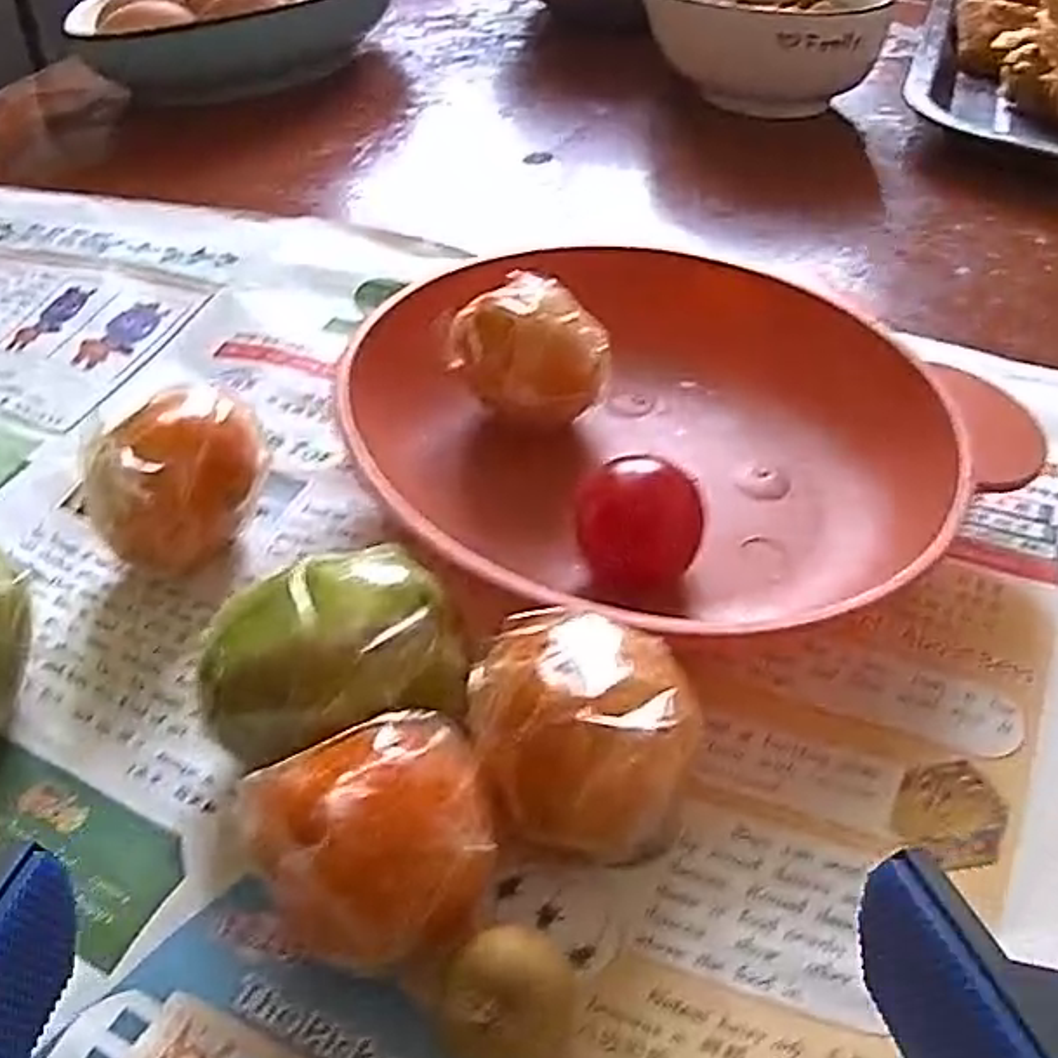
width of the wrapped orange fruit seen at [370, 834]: 3.8 cm
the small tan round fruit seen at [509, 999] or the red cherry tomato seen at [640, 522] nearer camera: the small tan round fruit
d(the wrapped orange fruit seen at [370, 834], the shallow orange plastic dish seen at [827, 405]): 17.0 cm
